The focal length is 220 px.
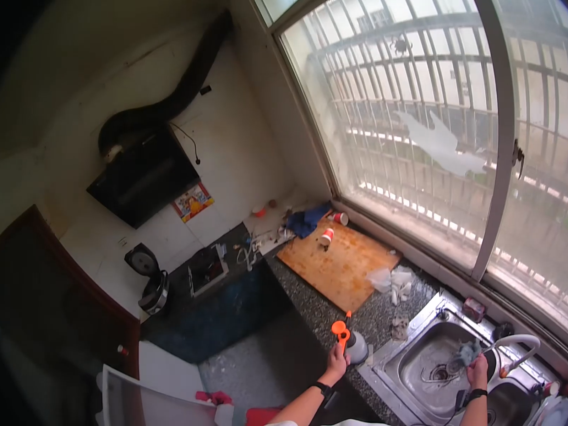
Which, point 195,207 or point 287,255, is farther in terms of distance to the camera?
point 195,207

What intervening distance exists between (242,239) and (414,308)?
4.141 feet

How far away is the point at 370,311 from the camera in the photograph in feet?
2.721

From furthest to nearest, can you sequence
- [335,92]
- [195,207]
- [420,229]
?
[195,207] → [335,92] → [420,229]

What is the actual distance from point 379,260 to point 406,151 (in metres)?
0.554

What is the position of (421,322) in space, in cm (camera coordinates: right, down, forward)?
(54.4, 44.5, 67.1)

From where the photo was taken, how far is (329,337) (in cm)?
81.9

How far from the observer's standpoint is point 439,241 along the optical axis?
0.822m

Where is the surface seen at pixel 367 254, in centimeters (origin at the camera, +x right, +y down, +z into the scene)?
(42.9, 21.5, 105.9)

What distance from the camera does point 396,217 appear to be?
1.059 metres

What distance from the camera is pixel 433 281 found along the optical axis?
0.774 m

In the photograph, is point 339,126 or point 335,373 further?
point 339,126

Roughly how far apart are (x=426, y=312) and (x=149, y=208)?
1931 millimetres

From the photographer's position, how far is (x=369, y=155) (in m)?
1.124

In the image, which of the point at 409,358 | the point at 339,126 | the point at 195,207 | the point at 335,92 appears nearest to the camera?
the point at 409,358

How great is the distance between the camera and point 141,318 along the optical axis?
136.9cm

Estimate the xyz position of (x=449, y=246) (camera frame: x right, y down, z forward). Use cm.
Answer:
(75.5, 15.1, 78.5)

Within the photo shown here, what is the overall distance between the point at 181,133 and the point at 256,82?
2.210ft

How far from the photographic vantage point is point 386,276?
0.893 metres

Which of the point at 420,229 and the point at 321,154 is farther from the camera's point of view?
the point at 321,154

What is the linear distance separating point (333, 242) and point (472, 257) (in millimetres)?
765

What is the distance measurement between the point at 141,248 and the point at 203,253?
545 millimetres

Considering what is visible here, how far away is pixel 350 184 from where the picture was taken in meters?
1.409
